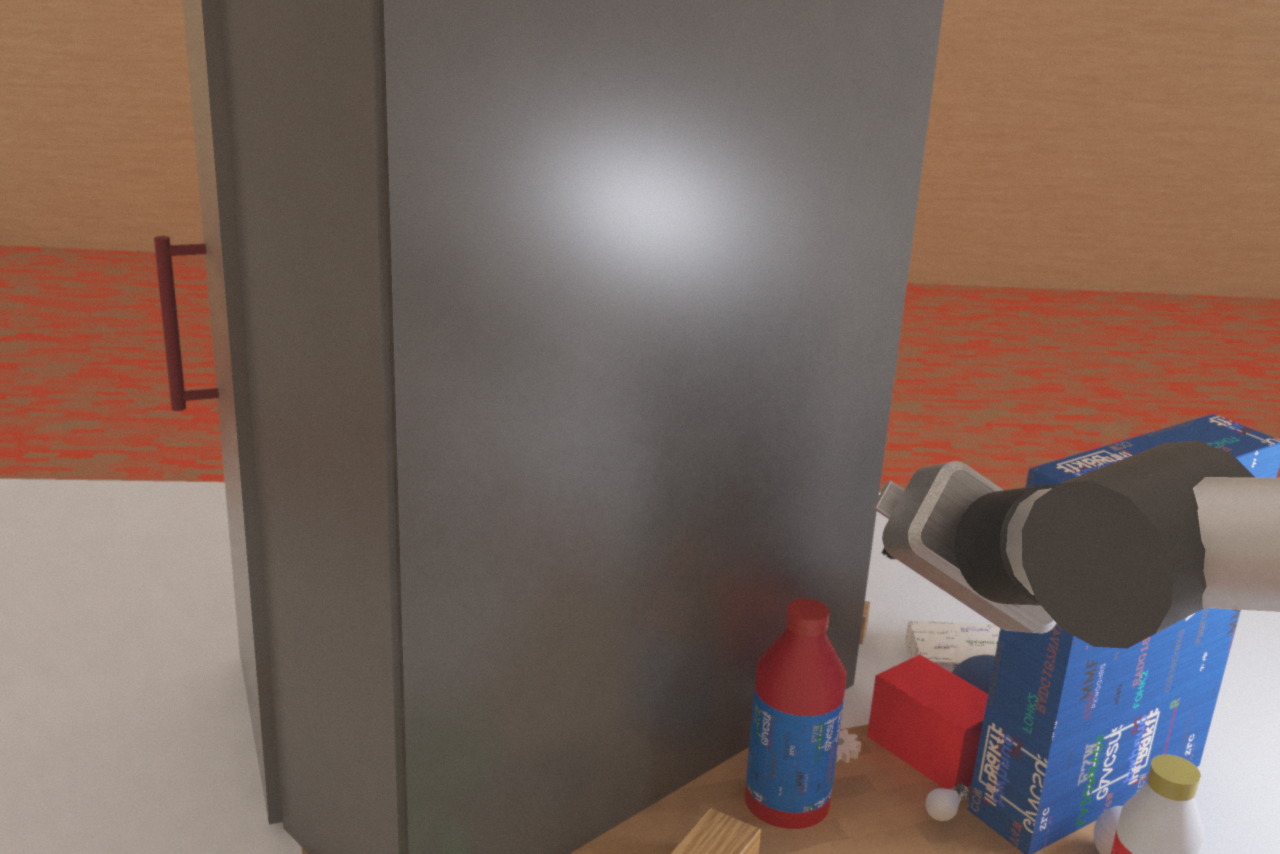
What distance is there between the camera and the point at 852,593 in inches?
43.11

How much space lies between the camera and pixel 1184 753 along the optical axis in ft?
3.405

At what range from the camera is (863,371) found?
3.280 ft

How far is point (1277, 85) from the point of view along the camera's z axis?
4275 millimetres

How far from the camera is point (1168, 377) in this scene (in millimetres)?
3766

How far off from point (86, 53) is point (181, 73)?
30.2cm

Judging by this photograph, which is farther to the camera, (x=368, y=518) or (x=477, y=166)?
(x=368, y=518)

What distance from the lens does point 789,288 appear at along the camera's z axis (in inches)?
35.54

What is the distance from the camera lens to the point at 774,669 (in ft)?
3.068

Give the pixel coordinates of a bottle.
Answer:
(796, 722)

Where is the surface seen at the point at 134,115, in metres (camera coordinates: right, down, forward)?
(-1.652, -1.018, 4.268)

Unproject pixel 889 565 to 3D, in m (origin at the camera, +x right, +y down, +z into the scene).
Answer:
(0.258, 0.143, 1.350)

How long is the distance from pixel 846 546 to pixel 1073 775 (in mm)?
243

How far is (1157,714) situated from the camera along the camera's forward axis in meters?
0.988

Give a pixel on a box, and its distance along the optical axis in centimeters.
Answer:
(928, 720), 101.8 centimeters

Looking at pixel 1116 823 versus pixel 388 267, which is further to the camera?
pixel 1116 823

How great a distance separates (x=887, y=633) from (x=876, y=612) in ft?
0.123

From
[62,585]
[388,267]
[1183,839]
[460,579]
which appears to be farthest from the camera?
[62,585]

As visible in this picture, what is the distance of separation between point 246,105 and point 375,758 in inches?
15.58
